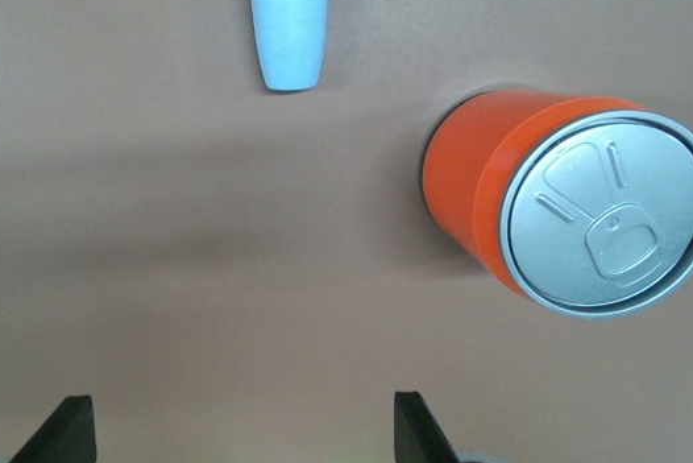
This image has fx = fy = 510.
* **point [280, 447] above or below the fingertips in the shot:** Below.
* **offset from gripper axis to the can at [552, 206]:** 22 centimeters to the right; 4 centimeters up.
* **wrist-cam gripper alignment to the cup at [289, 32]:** 2 centimeters to the right; 19 centimeters up.
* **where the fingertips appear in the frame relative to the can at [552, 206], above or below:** Below.
